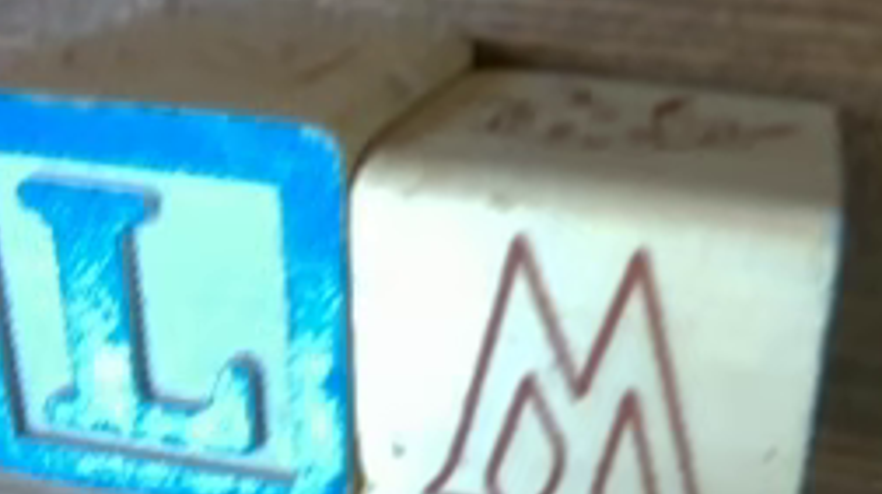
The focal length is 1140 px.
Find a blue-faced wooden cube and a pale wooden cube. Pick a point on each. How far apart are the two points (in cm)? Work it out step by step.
Blue-faced wooden cube: pixel (138, 173), depth: about 7.3 cm
Pale wooden cube: pixel (596, 218), depth: about 6.8 cm
Difference in the image plane: about 3.0 cm
Depth difference = 7.3 - 6.8 = 0.5 cm
Distance = sqrt(difference in the image plane^2 + depth difference^2) = sqrt(3.0^2 + 0.5^2) = 3.0 cm
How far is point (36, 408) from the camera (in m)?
0.082
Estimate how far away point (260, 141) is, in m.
0.070
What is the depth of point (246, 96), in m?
0.073
